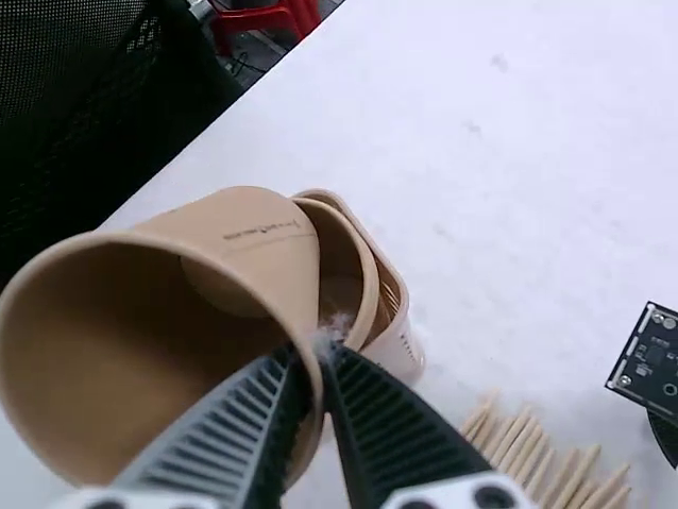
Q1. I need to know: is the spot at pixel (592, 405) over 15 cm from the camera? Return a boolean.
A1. True

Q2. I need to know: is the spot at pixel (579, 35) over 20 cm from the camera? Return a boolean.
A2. True

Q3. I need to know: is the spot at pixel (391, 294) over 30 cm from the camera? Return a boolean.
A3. False

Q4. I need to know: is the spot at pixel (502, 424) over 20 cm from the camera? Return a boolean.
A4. True

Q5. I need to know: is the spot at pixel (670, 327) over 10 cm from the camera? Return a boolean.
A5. True

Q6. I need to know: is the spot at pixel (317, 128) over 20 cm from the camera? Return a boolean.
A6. True

